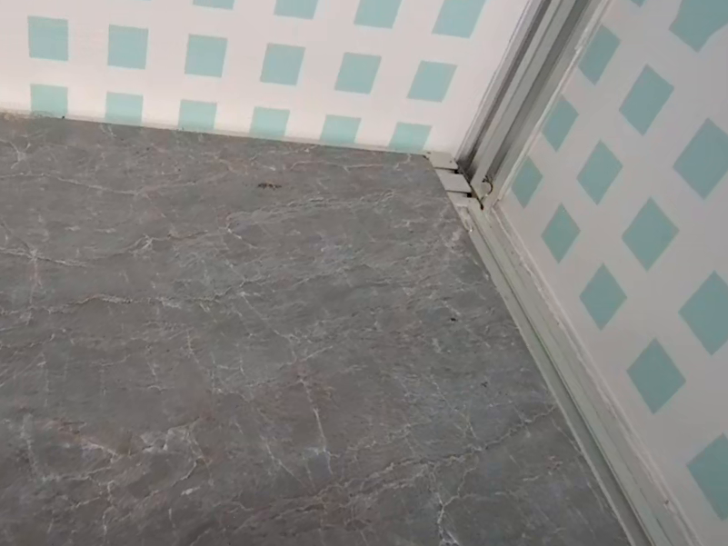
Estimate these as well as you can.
Operator: Figure out whether pixel (433, 540) or pixel (690, 85) is nearer the camera.
Robot: pixel (433, 540)
Operator: Figure out whether pixel (222, 208) or pixel (423, 82) is nearer the camera.
Robot: pixel (222, 208)
Operator: Figure out whether pixel (703, 194) or pixel (199, 119) is nearer the camera.
Robot: pixel (703, 194)
Operator: Can you tell if pixel (181, 146) is more than 0.7 meters away from the camera?
Robot: no
Operator: How far is pixel (703, 194) to pixel (423, 82)? Give it in meters. Digits only.
Robot: 0.219
